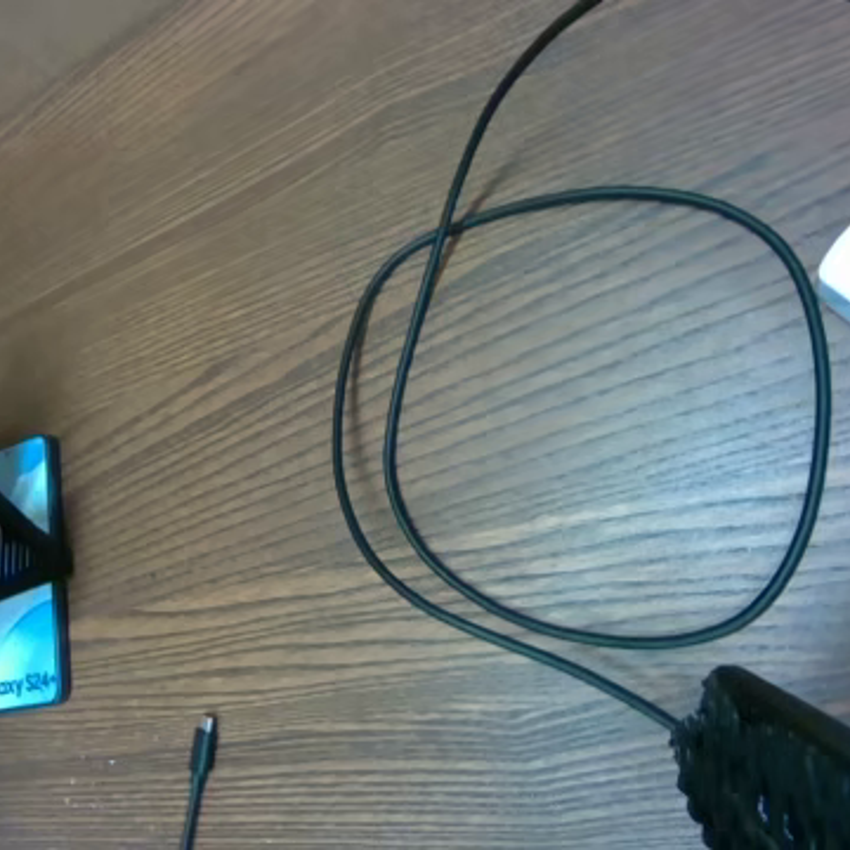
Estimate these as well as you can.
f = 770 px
The distance from the gripper fingertips to the phone at column 22, row 676 is what?

about 39.9cm

